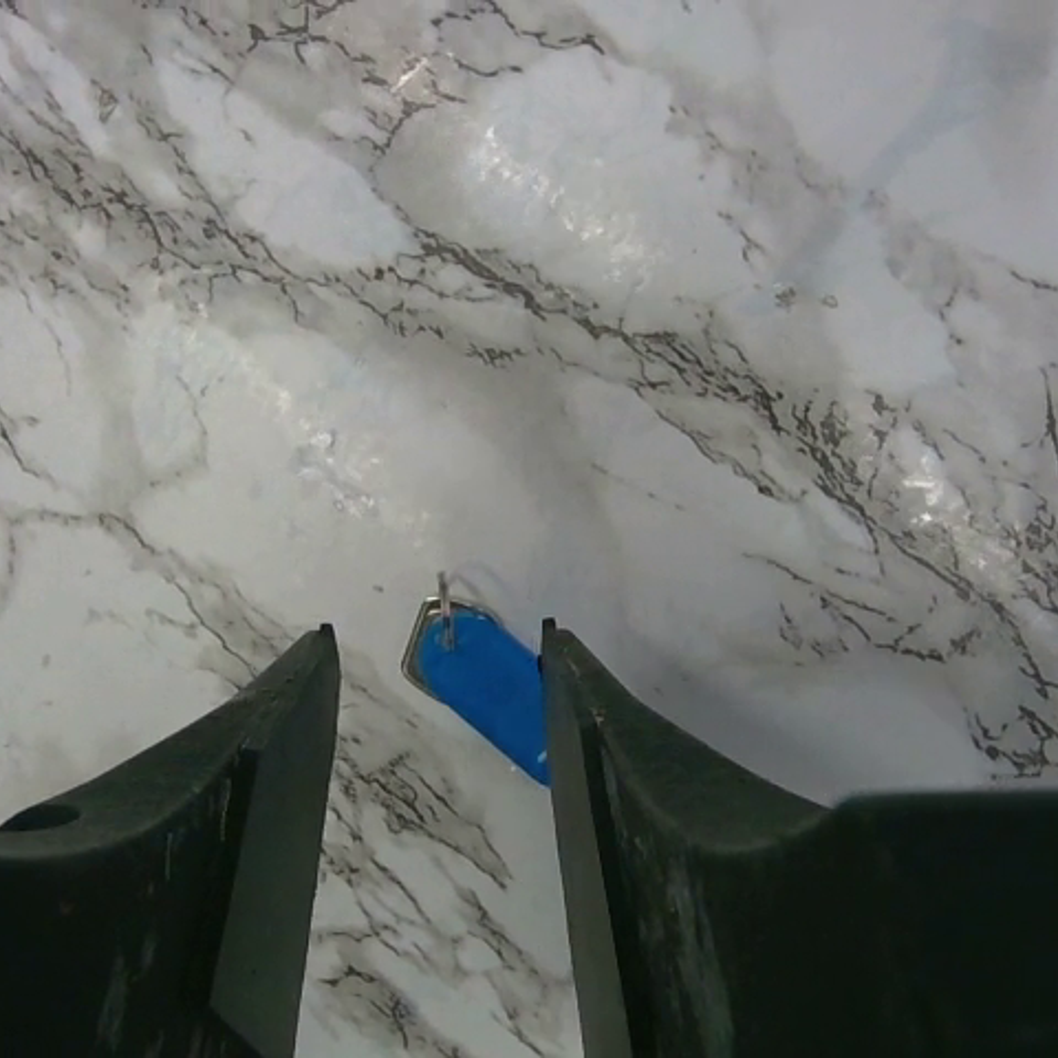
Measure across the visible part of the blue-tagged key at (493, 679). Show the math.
True size ≈ 2.1 cm
Endpoints: (463, 717), (521, 645)
Apparent size = √((521 - 463)² + (717 - 645)²) = 92 px
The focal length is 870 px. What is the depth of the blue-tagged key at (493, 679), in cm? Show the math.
Distance = focal length × true size / apparent size = 870 × 2.1 / 92 = 19.9 cm
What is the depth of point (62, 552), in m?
0.23
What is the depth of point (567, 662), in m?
0.13
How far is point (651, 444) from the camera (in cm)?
17.8
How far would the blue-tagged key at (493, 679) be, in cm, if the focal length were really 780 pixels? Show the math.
Distance = focal length × true size / apparent size = 780 × 2.1 / 92 = 17.8 cm
